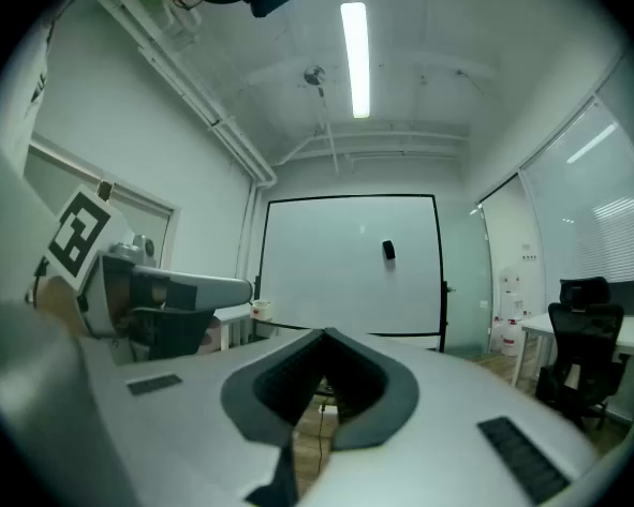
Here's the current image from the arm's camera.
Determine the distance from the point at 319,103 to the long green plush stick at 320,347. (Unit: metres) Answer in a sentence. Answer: This photo doesn't show any long green plush stick.
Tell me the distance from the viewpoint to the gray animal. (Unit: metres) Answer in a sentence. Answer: I can't see the gray animal here.
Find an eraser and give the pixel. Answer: 389,252
